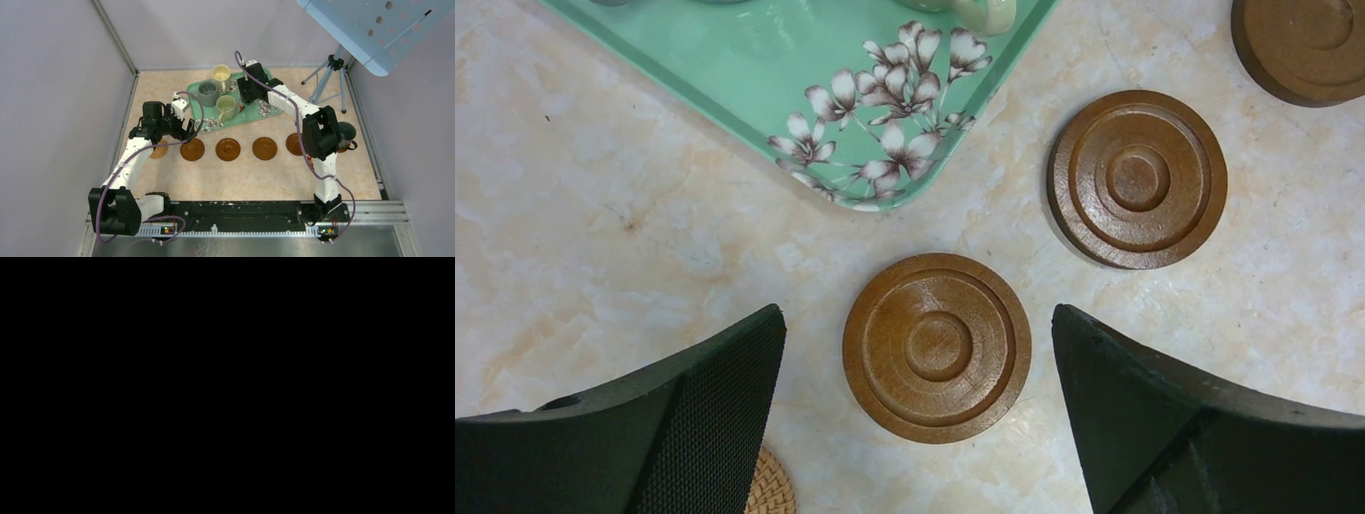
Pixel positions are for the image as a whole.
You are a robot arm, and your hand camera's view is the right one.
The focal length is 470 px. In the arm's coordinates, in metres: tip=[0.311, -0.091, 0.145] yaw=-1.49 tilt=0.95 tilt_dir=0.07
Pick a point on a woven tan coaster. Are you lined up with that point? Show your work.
Woven tan coaster: pixel (768, 487)
Spot straight below the gripper: (915, 308)
Gap right in the picture ≈ -0.084 m
Gap up in the picture ≈ -0.105 m
Picture right, in the arm's axes = (cos(yaw), sin(yaw)) = (cos(-1.49), sin(-1.49)) = (0.081, -0.997)
Picture up, in the arm's axes = (-sin(yaw), cos(yaw)) = (0.997, 0.081)
Move = gap right × picture right + gap up × picture up = -0.084 × (0.081, -0.997) + (-0.105) × (0.997, 0.081) = (-0.111, 0.075) m
Goal = tip + move = (0.311, -0.091) + (-0.111, 0.075) = (0.200, -0.016) m
Length of the move = √((-0.111)² + 0.075²) = 0.134 m
Lined up (within 0.02 m)? 0.134 ≥ 0.02, so no
